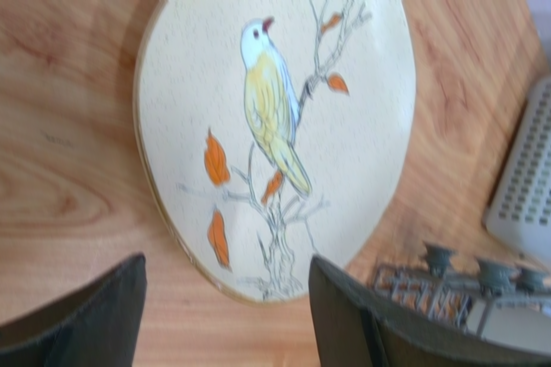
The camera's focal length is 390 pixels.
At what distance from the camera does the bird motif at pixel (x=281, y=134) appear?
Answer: 217 mm.
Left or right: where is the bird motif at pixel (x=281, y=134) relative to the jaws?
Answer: Right.
